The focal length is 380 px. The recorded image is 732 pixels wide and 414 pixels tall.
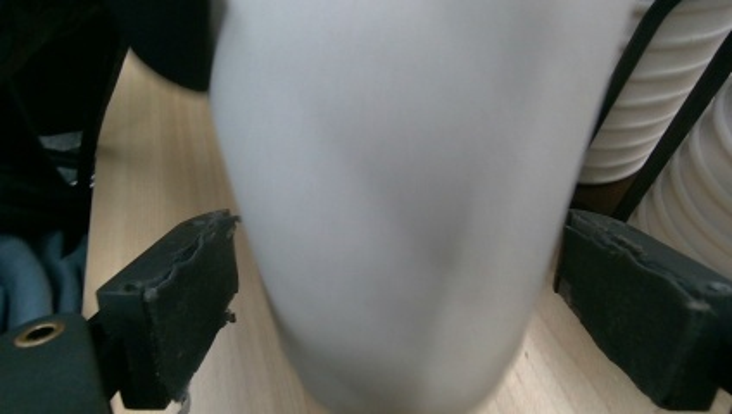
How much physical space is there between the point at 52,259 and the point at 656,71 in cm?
35.4

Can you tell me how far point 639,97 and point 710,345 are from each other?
13.8 centimetres

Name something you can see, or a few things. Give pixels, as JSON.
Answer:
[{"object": "cup", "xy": [397, 199]}]

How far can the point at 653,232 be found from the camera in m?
0.153

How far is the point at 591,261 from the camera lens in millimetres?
79

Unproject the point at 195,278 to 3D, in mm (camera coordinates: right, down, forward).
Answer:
(-33, 14, 73)

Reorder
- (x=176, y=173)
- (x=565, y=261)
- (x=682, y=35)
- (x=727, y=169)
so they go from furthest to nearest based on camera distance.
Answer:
(x=176, y=173)
(x=682, y=35)
(x=727, y=169)
(x=565, y=261)

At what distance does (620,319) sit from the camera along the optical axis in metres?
0.071

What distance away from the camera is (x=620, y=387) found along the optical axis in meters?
0.164

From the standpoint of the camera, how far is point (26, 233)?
10.26 inches

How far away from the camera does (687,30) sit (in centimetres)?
13.6

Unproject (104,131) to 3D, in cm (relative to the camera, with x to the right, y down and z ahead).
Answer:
(-22.4, -6.4, 32.0)

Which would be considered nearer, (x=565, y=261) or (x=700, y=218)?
(x=565, y=261)

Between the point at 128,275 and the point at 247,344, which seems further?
the point at 247,344

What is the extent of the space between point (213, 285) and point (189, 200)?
204 mm

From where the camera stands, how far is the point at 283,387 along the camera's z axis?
183 mm

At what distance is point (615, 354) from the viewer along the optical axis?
73 mm

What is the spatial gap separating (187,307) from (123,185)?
0.259 meters
